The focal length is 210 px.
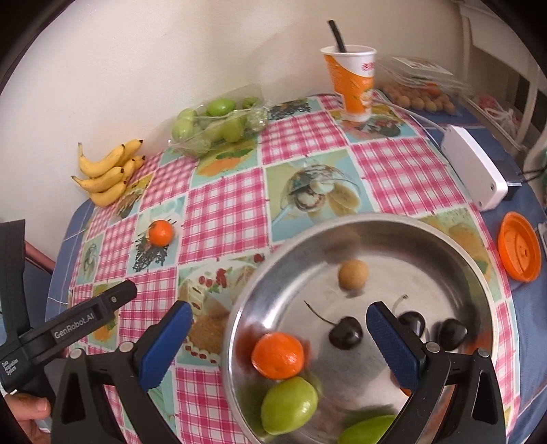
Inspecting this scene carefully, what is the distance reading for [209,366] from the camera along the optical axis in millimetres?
175

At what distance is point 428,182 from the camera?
19.9cm

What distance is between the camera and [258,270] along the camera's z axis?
0.568 feet

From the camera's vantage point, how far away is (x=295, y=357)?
0.14m

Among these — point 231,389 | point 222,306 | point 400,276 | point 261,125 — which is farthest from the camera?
point 261,125

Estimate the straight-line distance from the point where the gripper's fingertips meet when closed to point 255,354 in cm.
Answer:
5.6

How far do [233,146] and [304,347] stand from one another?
1.049ft

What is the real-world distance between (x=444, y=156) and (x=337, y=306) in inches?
10.03

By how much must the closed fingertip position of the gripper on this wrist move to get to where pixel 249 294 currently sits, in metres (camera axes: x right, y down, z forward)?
(-0.024, 0.008, 0.038)

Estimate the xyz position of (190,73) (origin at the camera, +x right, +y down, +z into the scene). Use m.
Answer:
(-0.176, -0.338, 0.296)

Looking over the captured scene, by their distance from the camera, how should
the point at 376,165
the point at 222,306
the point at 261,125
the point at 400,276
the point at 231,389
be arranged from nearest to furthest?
the point at 231,389 < the point at 400,276 < the point at 222,306 < the point at 376,165 < the point at 261,125

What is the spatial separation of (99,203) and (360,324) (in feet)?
1.96

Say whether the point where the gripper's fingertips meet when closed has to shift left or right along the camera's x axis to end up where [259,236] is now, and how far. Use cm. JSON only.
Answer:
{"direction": "left", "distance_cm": 2.1}

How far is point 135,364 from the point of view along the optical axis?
0.06 meters

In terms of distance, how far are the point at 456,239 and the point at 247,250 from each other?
0.23 m

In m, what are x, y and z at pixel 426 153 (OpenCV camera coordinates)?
(0.205, -0.119, 0.217)

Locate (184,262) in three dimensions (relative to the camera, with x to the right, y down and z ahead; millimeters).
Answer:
(-115, 27, 242)

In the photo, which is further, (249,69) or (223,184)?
(249,69)

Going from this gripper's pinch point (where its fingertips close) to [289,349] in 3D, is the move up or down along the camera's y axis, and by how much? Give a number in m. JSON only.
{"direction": "down", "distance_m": 0.043}

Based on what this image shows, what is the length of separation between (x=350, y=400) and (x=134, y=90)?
611 millimetres

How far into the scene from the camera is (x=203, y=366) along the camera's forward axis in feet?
0.58

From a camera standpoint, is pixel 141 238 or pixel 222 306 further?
pixel 141 238

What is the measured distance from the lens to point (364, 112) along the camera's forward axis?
264 millimetres

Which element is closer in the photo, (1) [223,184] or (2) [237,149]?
(1) [223,184]

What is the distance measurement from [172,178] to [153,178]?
0.08m

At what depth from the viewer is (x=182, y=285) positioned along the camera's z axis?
227 millimetres

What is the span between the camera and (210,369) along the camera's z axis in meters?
0.17
